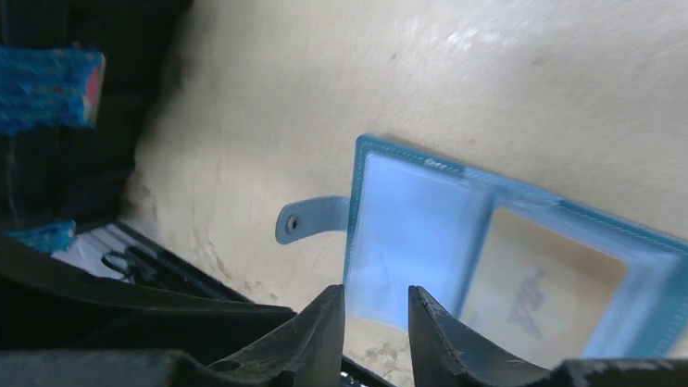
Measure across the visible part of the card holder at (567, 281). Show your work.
Physical size ≈ 17.6 cm
Edges: (290, 204), (687, 324)
Size in pixels = √((687 − 290)² + (324 − 204)²) = 415 px
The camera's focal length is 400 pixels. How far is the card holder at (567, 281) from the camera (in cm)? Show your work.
Distance = focal length × physical size ÷ size in pixels = 400 × 17.6 ÷ 415 = 17.0 cm
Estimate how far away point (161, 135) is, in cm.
36.0
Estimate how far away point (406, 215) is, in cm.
20.6
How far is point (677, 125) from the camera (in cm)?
13.4
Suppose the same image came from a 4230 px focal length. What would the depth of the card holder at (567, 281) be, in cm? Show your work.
Distance = focal length × physical size ÷ size in pixels = 4230 × 17.6 ÷ 415 = 179.4 cm
